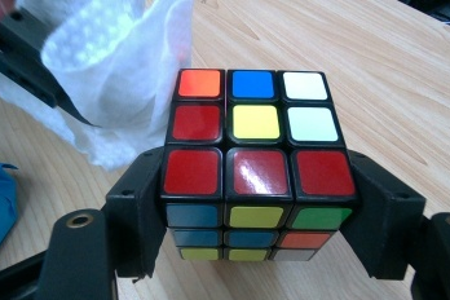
Q: From the camera's view, which side of the wipe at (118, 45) should you push, left or right, to slide it away from the small multicoloured cube at (259, 194)?
A: right
Q: To drag the wipe toward the middle of the image, which side of it do you hold, left or right?
A: right
Q: In top-left-origin pixel coordinates, is the y of the small multicoloured cube at (259, 194) minus the y of the wipe positive or negative?
A: positive
